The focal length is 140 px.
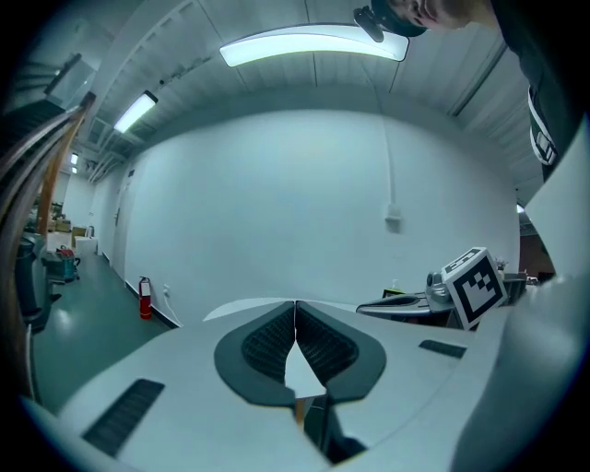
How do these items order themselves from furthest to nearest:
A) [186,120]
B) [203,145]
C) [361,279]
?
1. [186,120]
2. [203,145]
3. [361,279]

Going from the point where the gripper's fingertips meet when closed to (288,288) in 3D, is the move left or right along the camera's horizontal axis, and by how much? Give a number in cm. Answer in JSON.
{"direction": "left", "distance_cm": 4.4}

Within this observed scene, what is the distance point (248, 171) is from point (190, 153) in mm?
878

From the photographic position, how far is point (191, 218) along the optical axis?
106.0 centimetres

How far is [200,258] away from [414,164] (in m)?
1.791

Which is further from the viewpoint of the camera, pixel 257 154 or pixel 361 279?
pixel 257 154

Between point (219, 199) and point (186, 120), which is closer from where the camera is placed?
point (219, 199)

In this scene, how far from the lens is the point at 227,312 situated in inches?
19.86

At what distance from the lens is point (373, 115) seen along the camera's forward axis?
0.867 metres

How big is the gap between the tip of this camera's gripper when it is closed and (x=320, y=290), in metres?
0.779

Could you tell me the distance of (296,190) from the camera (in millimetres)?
910

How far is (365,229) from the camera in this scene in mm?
804

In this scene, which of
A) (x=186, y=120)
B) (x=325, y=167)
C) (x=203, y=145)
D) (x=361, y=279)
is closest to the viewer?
(x=361, y=279)

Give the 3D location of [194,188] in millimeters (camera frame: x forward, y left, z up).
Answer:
(1099, 917, 401)

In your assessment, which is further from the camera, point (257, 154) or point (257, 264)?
point (257, 154)

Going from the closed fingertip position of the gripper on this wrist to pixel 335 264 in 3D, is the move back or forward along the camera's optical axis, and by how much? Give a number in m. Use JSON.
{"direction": "forward", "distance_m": 0.704}

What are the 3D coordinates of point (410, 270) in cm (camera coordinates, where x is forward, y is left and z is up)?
(71.9, -74.0, -24.5)

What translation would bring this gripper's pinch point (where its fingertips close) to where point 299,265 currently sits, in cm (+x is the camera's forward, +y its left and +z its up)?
(74.1, -2.5, -15.1)

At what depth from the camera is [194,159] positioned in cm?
115.4

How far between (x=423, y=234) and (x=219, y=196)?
1.500 m

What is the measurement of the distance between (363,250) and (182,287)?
148.6cm

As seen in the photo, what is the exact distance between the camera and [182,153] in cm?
122.5

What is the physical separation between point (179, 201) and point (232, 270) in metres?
0.908

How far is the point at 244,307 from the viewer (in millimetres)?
575

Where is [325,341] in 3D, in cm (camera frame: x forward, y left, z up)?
(6.5, -1.8, -6.1)

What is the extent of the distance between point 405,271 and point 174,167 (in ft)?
7.631

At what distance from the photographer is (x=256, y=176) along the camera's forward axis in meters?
0.979
